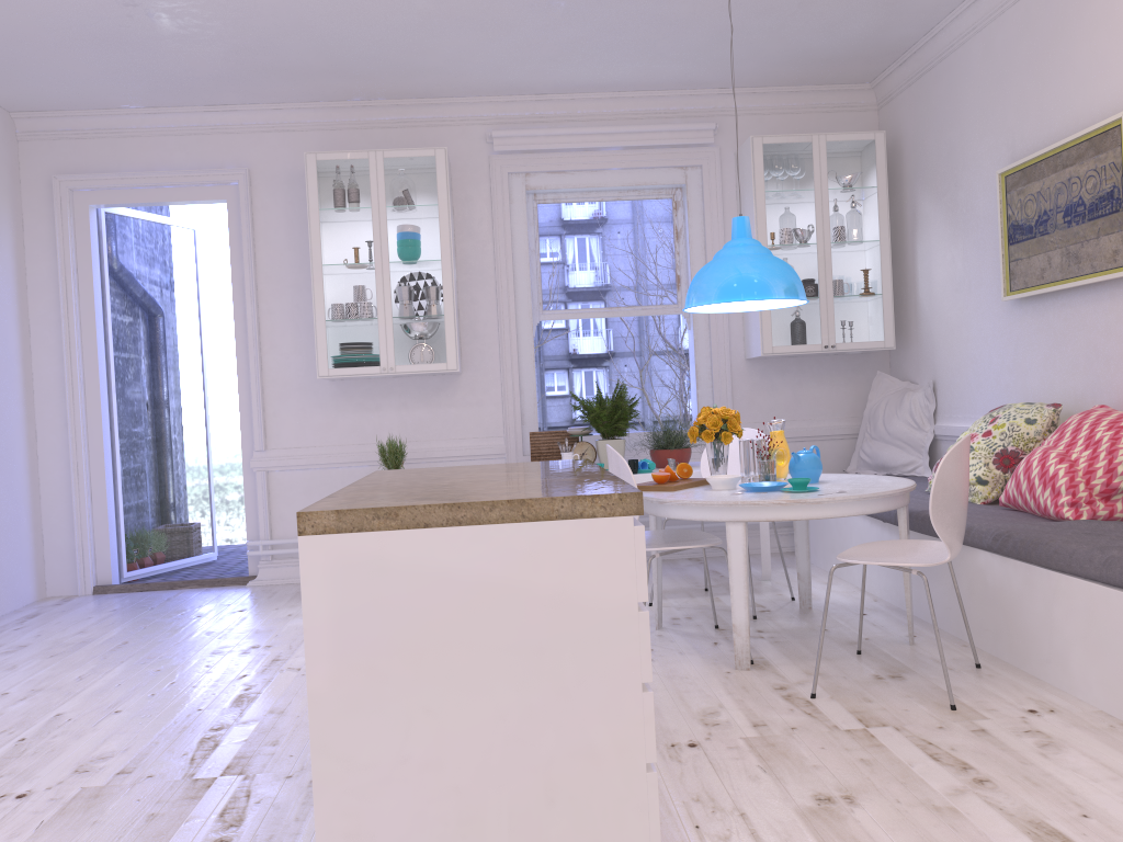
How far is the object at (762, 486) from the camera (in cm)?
388.4
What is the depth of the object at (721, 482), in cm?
402.6
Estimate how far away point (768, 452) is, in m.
3.997
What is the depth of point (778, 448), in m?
4.213
